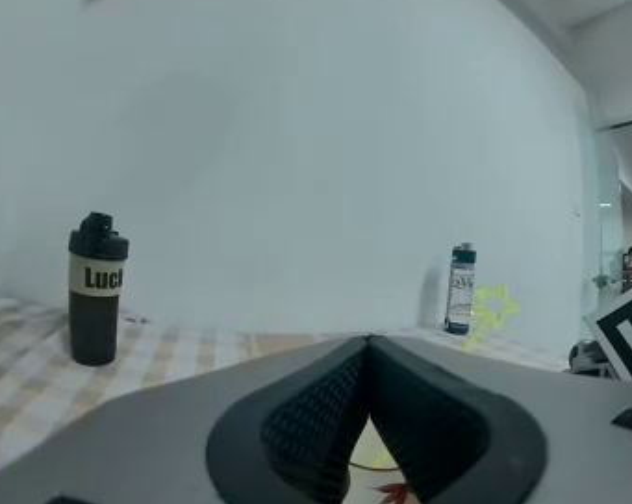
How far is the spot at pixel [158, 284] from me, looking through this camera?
About 58.9 cm.

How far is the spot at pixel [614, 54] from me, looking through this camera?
About 123.9 cm.

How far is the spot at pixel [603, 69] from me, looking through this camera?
About 138.9 cm.

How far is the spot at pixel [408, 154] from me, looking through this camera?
About 76.9 cm.

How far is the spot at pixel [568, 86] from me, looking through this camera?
About 120.3 cm.

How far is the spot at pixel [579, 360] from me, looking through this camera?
About 14.8 cm.

